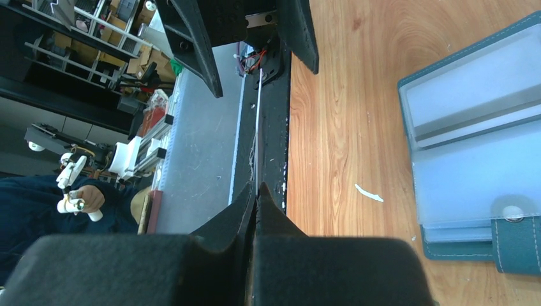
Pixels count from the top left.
### How distant is pixel 503,275 from pixel 372,89 in centimetres? Round it.
19

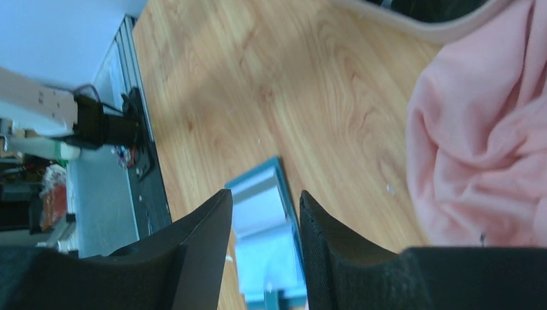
### How distant is pixel 181,101 from pixel 220,99 in centimetres? Round it.
11

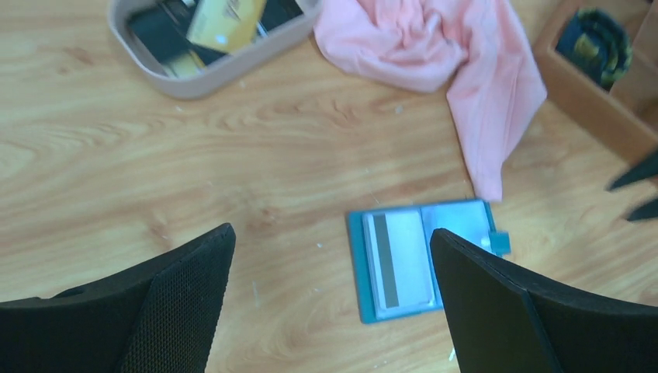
### How distant is pixel 134,296 from pixel 171,74 in centimetres? Round it.
27

